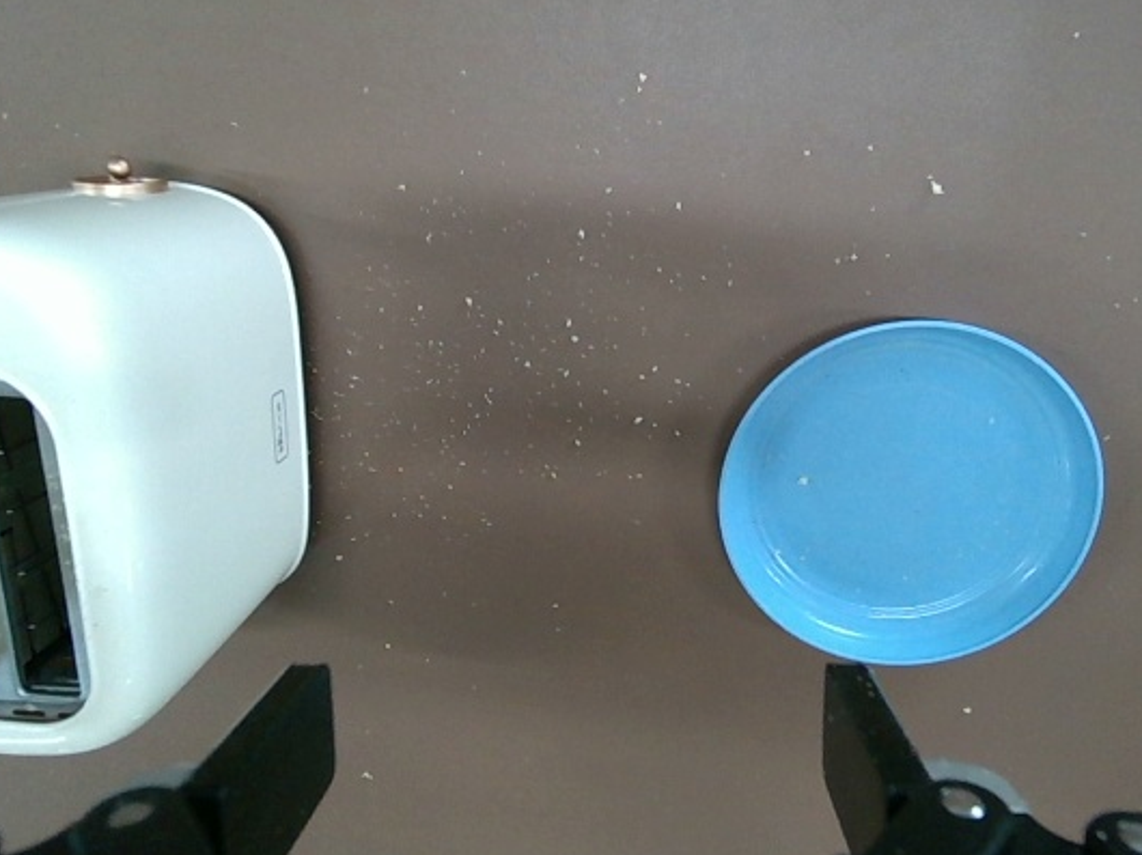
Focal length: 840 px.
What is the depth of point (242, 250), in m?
0.391
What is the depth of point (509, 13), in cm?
40.0
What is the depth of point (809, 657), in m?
0.494
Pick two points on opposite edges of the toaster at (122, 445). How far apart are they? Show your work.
True size ≈ 24.9 cm
Opposite edges: (122, 162), (122, 735)
Size in pixels = 735 - 162 = 573 px
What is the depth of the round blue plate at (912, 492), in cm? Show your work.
True size ≈ 19.9 cm
Opposite edges: (720, 493), (1102, 493)
Size in pixels = 1102 - 720 = 382 px
Depth = focal length · true size / size in pixels = 840 · 19.9 / 382 = 43.8 cm
